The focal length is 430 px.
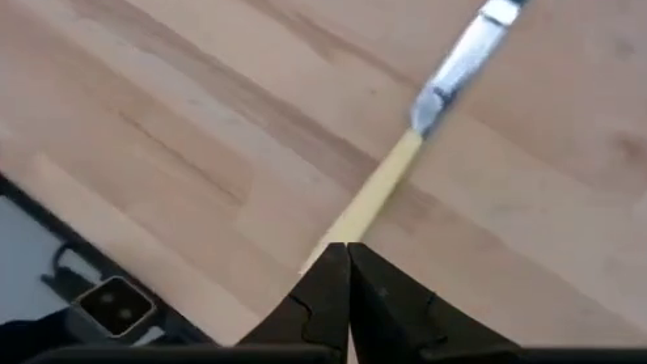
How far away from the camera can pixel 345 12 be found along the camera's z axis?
24.3cm

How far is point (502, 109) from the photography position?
23.0 cm

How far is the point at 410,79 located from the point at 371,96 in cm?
2.4

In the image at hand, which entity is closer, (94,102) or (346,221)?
(346,221)

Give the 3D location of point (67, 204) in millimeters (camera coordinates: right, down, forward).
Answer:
(-220, 20, 352)

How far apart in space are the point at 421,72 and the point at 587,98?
0.08 meters

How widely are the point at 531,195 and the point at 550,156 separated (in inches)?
0.92

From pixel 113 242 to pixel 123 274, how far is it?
2.8 centimetres

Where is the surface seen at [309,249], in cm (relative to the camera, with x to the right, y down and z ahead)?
(-1.0, 4.6, 28.9)

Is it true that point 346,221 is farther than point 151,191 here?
No

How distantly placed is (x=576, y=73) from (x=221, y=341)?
30.0 centimetres

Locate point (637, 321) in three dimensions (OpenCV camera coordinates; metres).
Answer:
(0.169, 0.075, 0.234)

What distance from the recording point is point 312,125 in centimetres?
26.6

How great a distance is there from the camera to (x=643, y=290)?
0.753ft

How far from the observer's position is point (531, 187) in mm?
235

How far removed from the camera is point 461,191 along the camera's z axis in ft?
0.81

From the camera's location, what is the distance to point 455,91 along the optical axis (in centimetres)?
23.3

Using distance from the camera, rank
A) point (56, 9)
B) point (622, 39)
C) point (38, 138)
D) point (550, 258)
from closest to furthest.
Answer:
1. point (622, 39)
2. point (550, 258)
3. point (56, 9)
4. point (38, 138)

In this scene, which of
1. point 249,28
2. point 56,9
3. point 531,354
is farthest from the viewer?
point 56,9

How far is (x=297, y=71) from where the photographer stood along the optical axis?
0.26 metres

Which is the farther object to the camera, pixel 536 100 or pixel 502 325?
pixel 502 325

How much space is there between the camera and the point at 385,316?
0.07m

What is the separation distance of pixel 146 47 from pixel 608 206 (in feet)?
0.98
